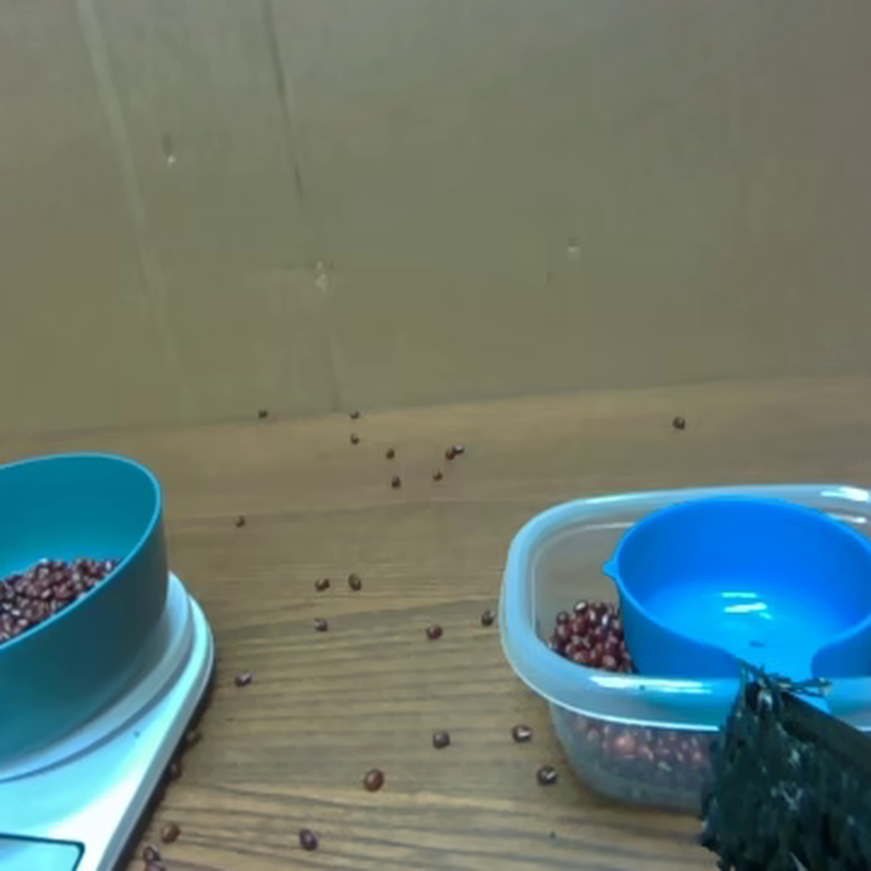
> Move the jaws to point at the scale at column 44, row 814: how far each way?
For a straight-on approach to the scale at column 44, row 814, shift the end effector 4.6 inches left and 7.4 inches down.
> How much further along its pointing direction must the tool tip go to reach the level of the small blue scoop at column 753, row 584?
The forward distance from the fingertips along the gripper's pointing direction to the small blue scoop at column 753, row 584 is 7.4 inches.
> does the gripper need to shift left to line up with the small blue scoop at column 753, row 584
no
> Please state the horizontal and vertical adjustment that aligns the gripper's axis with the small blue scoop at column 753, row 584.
To line the gripper up with the small blue scoop at column 753, row 584 in its own frame, it should move 6.3 inches right and 4.4 inches down.
